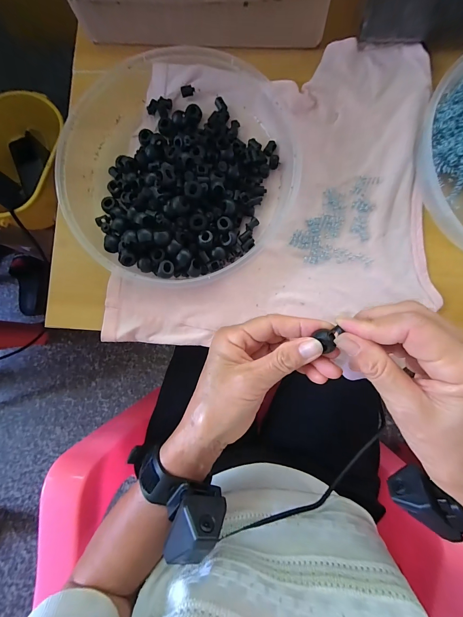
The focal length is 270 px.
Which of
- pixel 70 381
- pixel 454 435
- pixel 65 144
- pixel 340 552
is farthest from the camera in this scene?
pixel 70 381

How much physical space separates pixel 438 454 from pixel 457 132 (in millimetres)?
294

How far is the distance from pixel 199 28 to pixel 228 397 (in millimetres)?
374

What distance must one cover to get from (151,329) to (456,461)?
260mm

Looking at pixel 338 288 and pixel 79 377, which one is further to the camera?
pixel 79 377

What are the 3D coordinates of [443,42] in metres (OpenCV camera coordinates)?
(0.216, -0.271, 0.277)

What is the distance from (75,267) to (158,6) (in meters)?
0.283

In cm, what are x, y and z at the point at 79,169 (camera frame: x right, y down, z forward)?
(-16.2, -14.9, 29.2)

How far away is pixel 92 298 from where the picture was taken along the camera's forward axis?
1.146 feet

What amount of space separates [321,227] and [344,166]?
71 millimetres

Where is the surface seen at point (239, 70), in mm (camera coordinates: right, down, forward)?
(8, -235, 269)

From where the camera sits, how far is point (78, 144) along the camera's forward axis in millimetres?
285

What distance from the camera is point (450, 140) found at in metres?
0.266

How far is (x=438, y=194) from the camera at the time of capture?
0.242m

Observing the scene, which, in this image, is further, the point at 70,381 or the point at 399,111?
the point at 70,381

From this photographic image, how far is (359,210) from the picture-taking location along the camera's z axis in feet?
0.926

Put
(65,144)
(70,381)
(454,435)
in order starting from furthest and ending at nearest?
(70,381) > (65,144) > (454,435)

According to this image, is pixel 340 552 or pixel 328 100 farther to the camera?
pixel 328 100

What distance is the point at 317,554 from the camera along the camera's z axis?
0.240 m

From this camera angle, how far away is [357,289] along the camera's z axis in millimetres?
279

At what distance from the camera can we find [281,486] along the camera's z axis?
1.063ft

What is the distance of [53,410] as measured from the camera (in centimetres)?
81.8

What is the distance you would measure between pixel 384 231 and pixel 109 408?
835 millimetres
